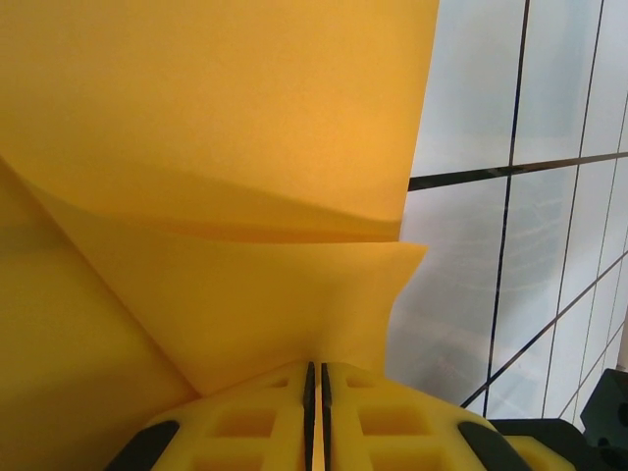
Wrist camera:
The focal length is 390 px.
Prompt: Please report the distance between the lens and pixel (459, 252). [centimetres] Round it. Leave out the unit.
Response: 14

Prompt: dist pixel (459, 252) to pixel (272, 372)? [centimetres] Round it. Leave out the unit.
Response: 9

Prompt: what is distance of pixel (201, 72) to the camera
[centimetres] Round it. Leave out the unit.
Response: 7

Prompt: Which sits further from the lens, pixel (183, 386) or pixel (498, 184)?
Response: pixel (498, 184)

Prompt: Measure the straight-line distance from pixel (188, 206) to pixel (498, 184). [centimetres] Round it. Leave out the unit.
Response: 13

Prompt: Work out how far pixel (188, 206) is from the camera's viewpoint. [centimetres] Round it. Leave out the unit.
Response: 7

Prompt: What distance is pixel (334, 263) from the camera at? [centimetres] Round it. Leave out the unit.
Response: 9

Prompt: what depth is pixel (272, 372) at
[centimetres] Round it. Leave out the unit.
Response: 8

